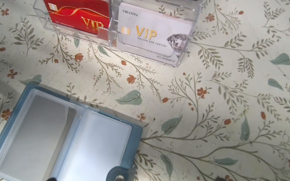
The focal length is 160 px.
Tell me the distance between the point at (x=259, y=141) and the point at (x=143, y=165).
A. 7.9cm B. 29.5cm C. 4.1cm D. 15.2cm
D.
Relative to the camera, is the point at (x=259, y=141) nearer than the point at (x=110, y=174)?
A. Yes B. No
B.
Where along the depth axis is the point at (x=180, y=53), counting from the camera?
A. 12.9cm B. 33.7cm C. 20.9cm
C.
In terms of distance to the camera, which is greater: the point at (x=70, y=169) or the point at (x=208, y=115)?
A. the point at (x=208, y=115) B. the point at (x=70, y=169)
A.
